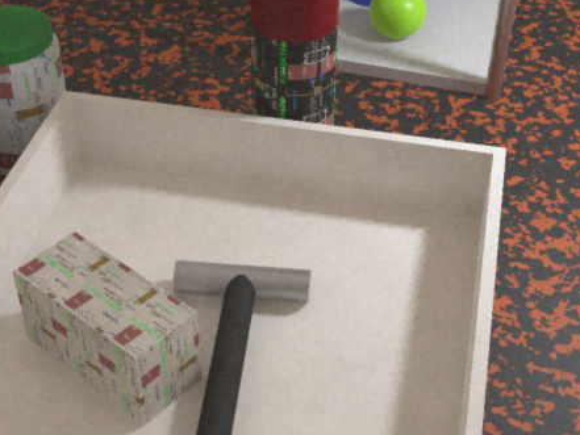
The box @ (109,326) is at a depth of 707 millimeters.
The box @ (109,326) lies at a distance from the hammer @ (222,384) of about 92 millimeters.
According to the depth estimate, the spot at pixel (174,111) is 910 millimeters from the camera.
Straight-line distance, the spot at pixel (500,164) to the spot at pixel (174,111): 290 millimeters.
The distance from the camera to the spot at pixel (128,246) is 880 millimeters.
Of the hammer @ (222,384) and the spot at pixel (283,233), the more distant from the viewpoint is the spot at pixel (283,233).
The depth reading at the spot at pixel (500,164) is 855 millimeters.
